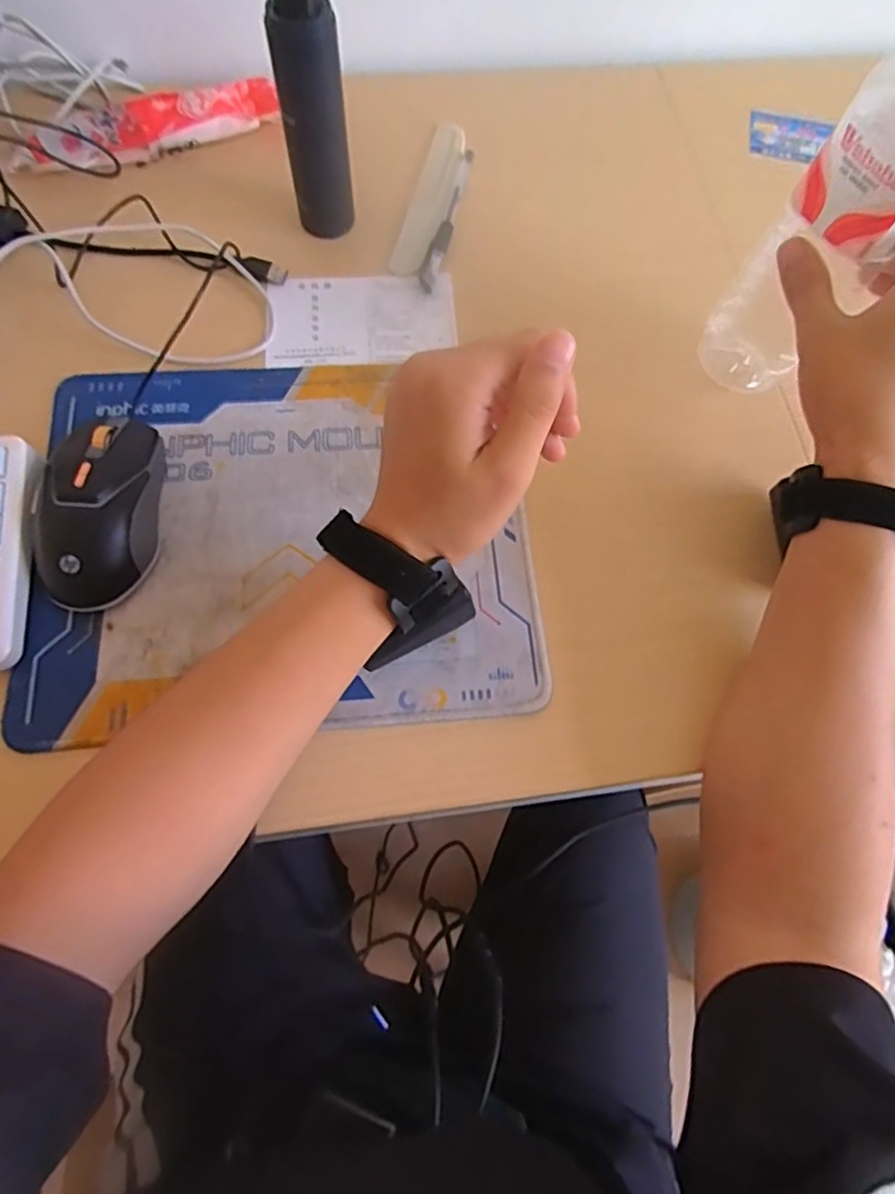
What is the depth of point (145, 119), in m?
0.481
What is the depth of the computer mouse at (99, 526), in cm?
37.3
